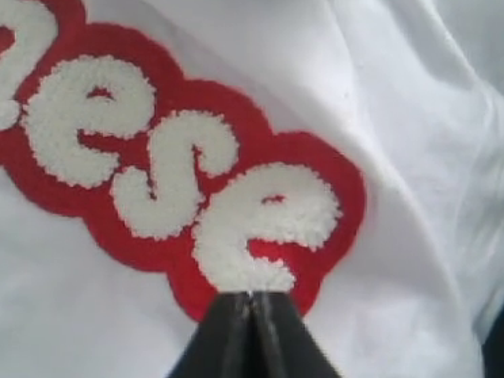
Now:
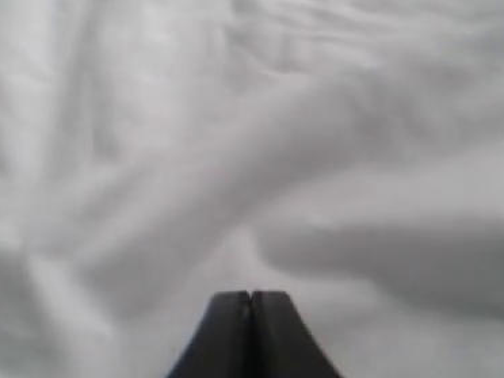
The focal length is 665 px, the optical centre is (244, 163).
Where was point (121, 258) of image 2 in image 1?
out of view
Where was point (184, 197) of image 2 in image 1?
out of view
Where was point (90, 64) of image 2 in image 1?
out of view
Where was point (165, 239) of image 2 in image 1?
out of view
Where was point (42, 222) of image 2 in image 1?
out of view
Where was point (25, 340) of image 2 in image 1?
out of view
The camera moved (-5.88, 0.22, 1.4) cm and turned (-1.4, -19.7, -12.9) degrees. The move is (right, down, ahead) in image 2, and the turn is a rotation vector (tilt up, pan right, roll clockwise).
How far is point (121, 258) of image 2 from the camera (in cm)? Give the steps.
Match in image 1: out of view, so can't triangulate
Estimated depth ≈ 23.3 cm
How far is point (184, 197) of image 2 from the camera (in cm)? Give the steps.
Match in image 1: out of view, so can't triangulate
Estimated depth ≈ 23.7 cm
